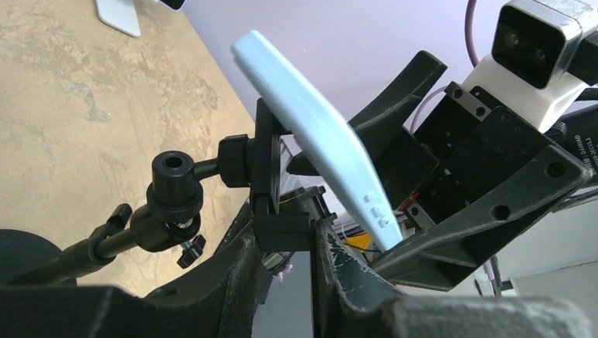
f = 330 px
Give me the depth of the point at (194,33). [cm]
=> 69.2 centimeters, roughly.
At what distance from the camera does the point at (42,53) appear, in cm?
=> 38.8 centimeters.
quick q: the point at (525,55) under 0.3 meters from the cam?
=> Yes
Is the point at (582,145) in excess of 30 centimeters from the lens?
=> No
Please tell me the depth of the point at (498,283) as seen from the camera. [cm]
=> 66.1 centimeters.
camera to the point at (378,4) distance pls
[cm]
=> 65.4 centimeters or so.
